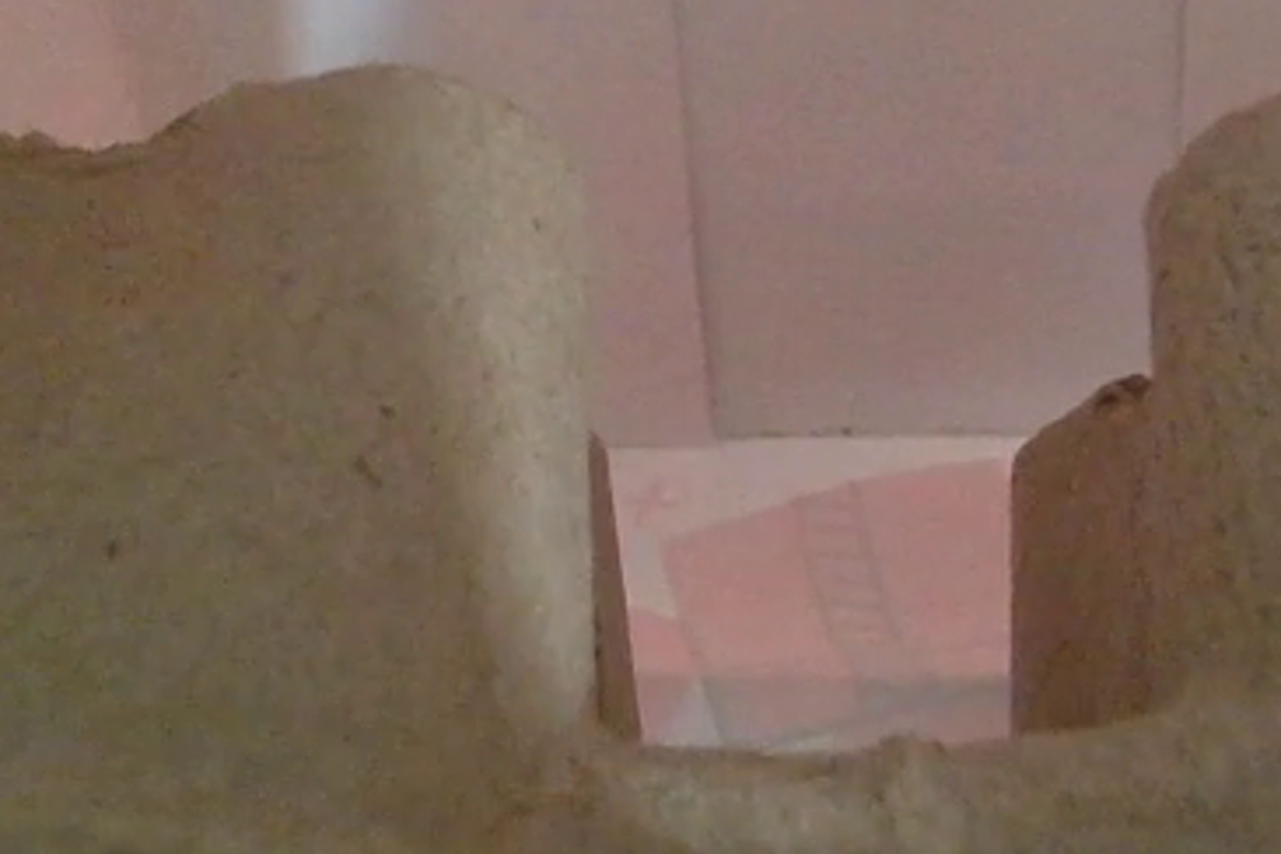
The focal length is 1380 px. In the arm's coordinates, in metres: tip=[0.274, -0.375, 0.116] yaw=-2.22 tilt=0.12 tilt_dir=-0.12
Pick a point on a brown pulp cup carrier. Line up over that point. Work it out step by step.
Brown pulp cup carrier: at (866, 782)
Spot straight below the gripper: (879, 258)
Error right in the image ≈ 0.003 m
Error up in the image ≈ 0.016 m (as if seen from straight overhead; perspective puts the point's pixel below the landing spot)
Image right, in the arm's axes = (cos(yaw), sin(yaw)) = (cos(-2.22), sin(-2.22)) = (-0.605, -0.797)
Image up, in the arm's axes = (-sin(yaw), cos(yaw)) = (0.797, -0.605)
Move = error right * image right + error up * image up = 0.003 * (-0.605, -0.797) + 0.016 * (0.797, -0.605) = (0.011, -0.012) m
New position = tip + move = (0.274, -0.375) + (0.011, -0.012) = (0.285, -0.387) m
Distance to move = sqrt(0.011^2 + (-0.012)^2) = 0.016 m
Already lined up (within 0.02 m)? 0.016 < 0.02, so yes
